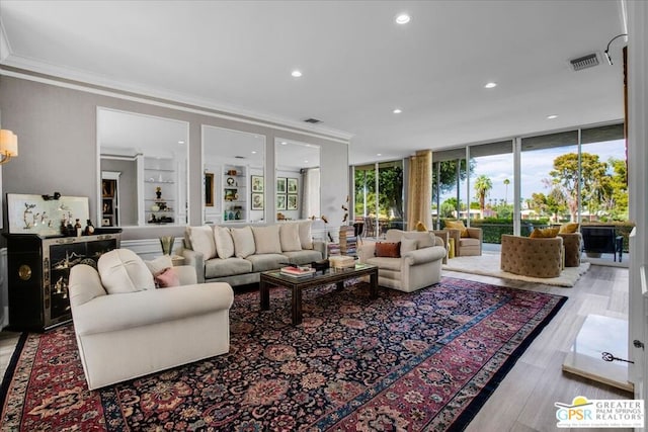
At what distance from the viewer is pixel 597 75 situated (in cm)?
395

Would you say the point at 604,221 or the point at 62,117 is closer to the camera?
the point at 62,117

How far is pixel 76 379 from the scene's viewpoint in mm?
2109

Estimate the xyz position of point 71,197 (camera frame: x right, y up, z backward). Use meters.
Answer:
(-2.92, 0.21, -3.60)

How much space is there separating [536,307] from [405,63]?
3.20 meters

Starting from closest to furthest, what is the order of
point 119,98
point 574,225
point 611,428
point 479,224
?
point 611,428, point 119,98, point 574,225, point 479,224

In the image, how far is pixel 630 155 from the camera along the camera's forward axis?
1579 millimetres

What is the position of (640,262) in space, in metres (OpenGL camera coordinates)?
(1.39, -0.20, -1.36)

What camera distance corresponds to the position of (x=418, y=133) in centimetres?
704

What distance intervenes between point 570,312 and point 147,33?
524 cm

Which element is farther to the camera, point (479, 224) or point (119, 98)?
point (479, 224)

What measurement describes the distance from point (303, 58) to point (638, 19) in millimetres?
2820

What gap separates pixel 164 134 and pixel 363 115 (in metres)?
3.30

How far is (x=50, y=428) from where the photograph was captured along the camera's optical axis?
5.40ft

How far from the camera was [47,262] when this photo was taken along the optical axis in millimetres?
2969

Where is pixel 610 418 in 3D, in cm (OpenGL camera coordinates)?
(164, -116, -178)

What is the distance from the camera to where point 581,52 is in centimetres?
333

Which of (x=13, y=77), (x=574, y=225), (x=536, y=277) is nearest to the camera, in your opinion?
(x=13, y=77)

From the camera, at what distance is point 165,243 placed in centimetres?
418

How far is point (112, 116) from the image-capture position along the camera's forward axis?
13.3 feet

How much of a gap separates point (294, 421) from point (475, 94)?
15.6 feet

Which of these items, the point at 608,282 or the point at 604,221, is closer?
the point at 608,282

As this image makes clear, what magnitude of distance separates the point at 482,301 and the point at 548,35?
292cm
